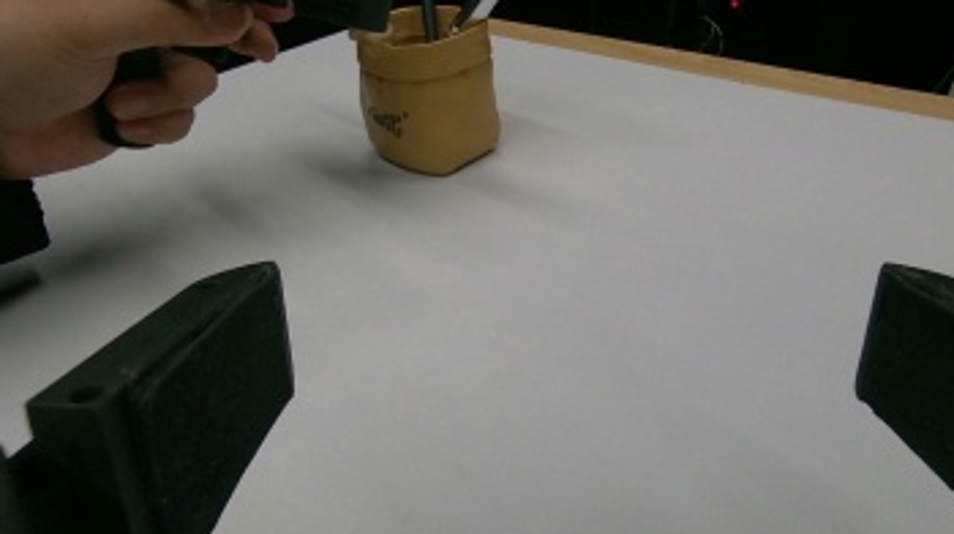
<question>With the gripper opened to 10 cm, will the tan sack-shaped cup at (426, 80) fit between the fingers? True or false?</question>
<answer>true</answer>
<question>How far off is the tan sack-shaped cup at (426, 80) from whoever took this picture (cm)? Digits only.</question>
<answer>31.2</answer>
